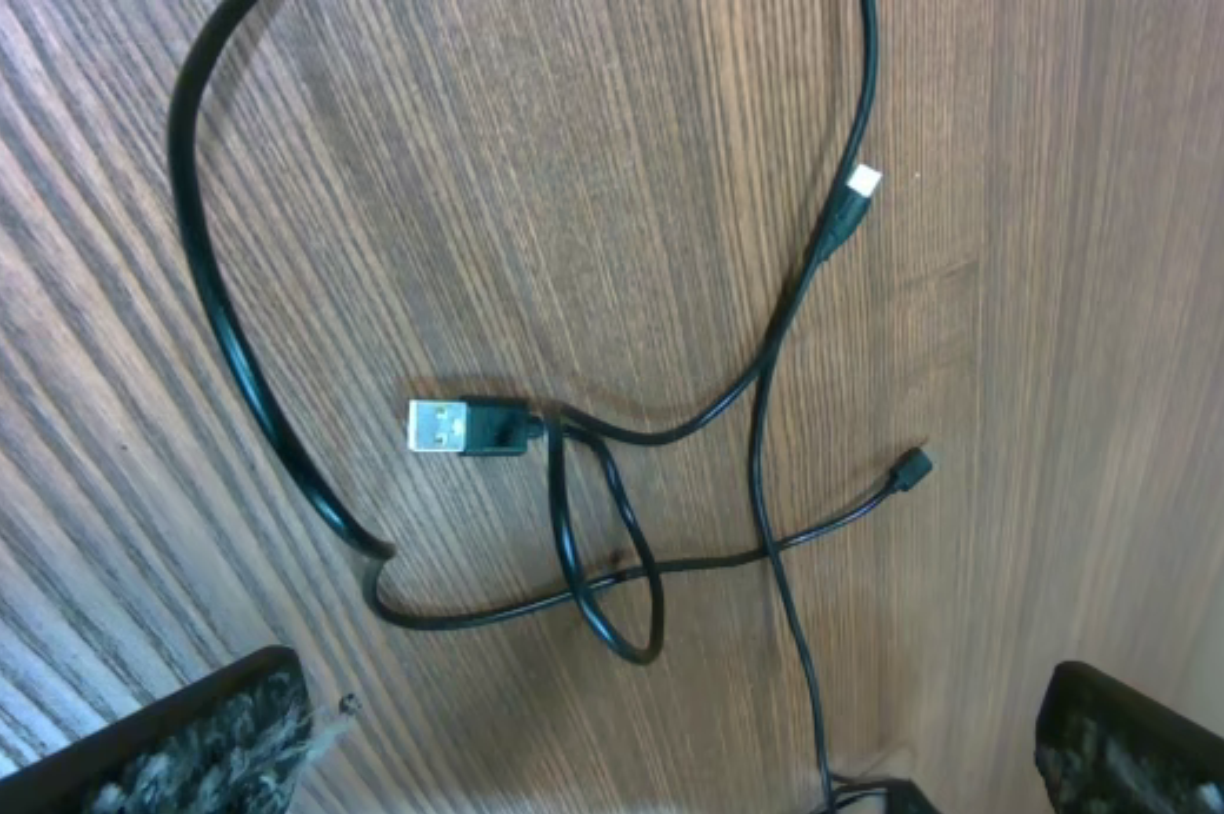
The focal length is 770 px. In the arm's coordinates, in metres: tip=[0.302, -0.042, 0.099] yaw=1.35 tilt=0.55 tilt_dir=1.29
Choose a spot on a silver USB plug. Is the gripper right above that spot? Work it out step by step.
Silver USB plug: at (460, 424)
Going straight down, the gripper lands at: (429, 372)
Offset right in the picture ≈ 0.004 m
Offset up in the picture ≈ -0.013 m
Picture right, in the arm's axes = (cos(yaw), sin(yaw)) = (cos(1.35), sin(1.35)) = (0.219, 0.976)
Picture up, in the arm's axes = (-sin(yaw), cos(yaw)) = (-0.976, 0.219)
Move = offset right · picture right + offset up · picture up = 0.004 · (0.219, 0.976) + (-0.013) · (-0.976, 0.219) = (0.014, 0.001) m
New position = tip + move = (0.302, -0.042) + (0.014, 0.001) = (0.316, -0.041) m
Distance to move = √(0.014² + 0.001²) = 0.014 m
Lined up (within 0.02 m)? 0.014 < 0.02, so yes
